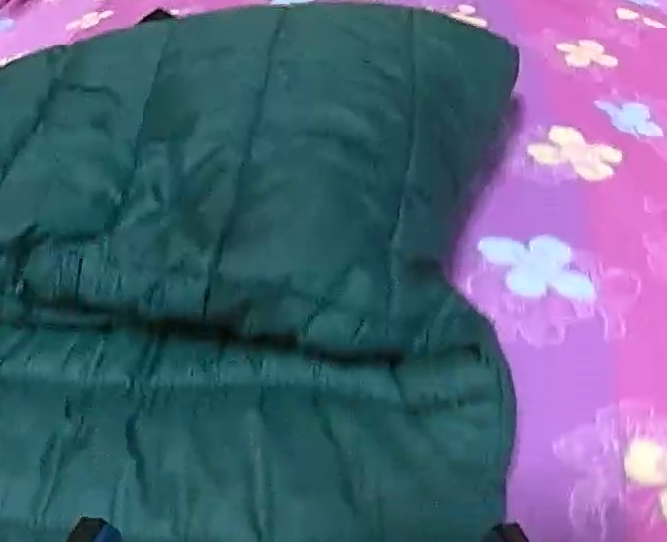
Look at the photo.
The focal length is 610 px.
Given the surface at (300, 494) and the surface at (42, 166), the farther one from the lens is the surface at (42, 166).
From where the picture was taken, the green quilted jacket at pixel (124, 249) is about 6.9 inches away.
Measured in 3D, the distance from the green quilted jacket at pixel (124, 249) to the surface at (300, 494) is 3.5 inches.
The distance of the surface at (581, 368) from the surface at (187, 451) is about 5.1 inches.
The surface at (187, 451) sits 6.2 inches from the camera.
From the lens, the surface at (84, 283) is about 6.8 inches away.
